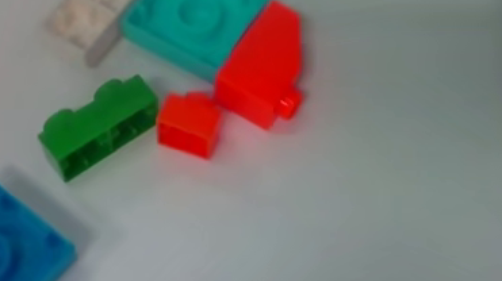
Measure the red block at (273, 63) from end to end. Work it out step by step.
Actual span ≈ 3.3 cm
Opposite edges: (243, 116), (299, 19)
Span in pixels = √((299 − 243)² + (116 − 19)²) = 112 px
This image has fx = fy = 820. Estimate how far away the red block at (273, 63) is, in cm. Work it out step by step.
Distance = focal length × actual span ÷ span in pixels = 820 × 3.3 ÷ 112 = 24.2 cm
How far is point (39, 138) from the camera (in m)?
0.212
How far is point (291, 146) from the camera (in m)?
0.237
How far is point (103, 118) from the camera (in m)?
0.216
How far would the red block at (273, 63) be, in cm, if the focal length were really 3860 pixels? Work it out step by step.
Distance = focal length × actual span ÷ span in pixels = 3860 × 3.3 ÷ 112 = 113.7 cm
